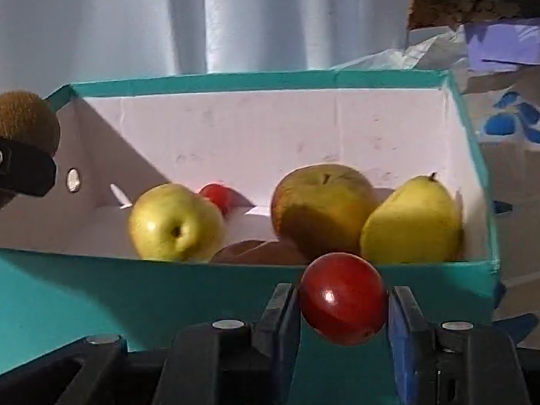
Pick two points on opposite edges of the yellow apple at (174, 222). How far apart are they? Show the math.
Real size ≈ 6.1 cm
Endpoints: (128, 222), (223, 222)
Size in pixels = 223 − 128 = 95 px
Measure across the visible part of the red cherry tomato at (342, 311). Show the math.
Real size ≈ 2.3 cm
Endpoints: (342, 252), (342, 345)
Size in pixels = 345 − 252 = 93 px
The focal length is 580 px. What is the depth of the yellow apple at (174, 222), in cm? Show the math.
Distance from the camera = focal length × real size ÷ size in pixels = 580 × 6.1 ÷ 95 = 37.2 cm
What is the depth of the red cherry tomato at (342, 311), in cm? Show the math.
Distance from the camera = focal length × real size ÷ size in pixels = 580 × 2.3 ÷ 93 = 14.3 cm
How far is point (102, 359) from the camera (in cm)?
8.0
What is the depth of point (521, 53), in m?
0.491
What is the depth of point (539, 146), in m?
0.507
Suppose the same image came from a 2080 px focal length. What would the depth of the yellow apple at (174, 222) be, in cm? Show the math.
Distance from the camera = focal length × real size ÷ size in pixels = 2080 × 6.1 ÷ 95 = 133.6 cm
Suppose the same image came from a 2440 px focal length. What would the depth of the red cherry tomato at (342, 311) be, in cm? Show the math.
Distance from the camera = focal length × real size ÷ size in pixels = 2440 × 2.3 ÷ 93 = 60.3 cm
